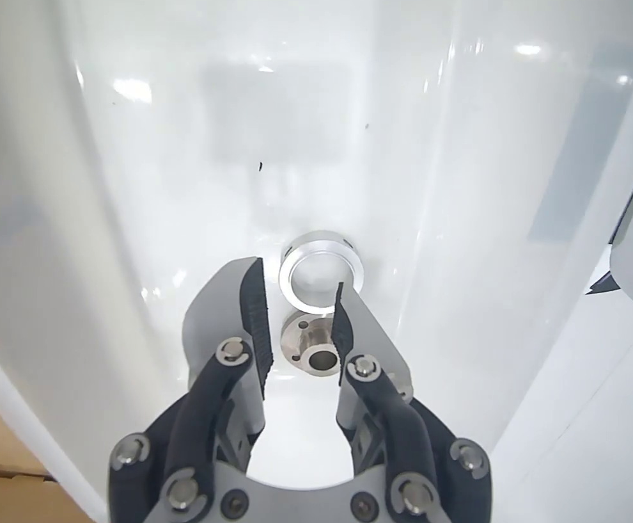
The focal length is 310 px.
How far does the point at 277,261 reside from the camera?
0.18 meters

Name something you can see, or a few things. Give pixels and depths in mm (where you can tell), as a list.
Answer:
- silver ring [318,269]
- small flanged metal bushing [310,350]: 189 mm
- white tray [444,159]: 166 mm

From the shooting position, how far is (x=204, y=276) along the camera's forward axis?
185 mm

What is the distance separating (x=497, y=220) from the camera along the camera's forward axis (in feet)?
0.60

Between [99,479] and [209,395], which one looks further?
[99,479]

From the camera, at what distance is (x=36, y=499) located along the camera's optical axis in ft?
0.86

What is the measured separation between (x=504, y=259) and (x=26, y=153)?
0.908 feet

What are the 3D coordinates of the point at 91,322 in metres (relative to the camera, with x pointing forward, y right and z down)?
(0.183, -0.146, 0.039)

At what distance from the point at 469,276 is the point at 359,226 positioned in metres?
0.08

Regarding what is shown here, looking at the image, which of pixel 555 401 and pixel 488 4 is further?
pixel 555 401

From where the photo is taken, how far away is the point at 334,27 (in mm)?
138

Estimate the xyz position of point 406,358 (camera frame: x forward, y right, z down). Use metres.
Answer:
(0.229, 0.068, 0.073)

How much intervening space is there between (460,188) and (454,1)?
0.272 feet

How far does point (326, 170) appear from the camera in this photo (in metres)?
0.16

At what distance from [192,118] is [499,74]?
0.481 feet

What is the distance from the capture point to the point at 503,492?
1.71 metres

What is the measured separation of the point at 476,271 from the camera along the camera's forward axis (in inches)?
7.78

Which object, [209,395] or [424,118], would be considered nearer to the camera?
[209,395]
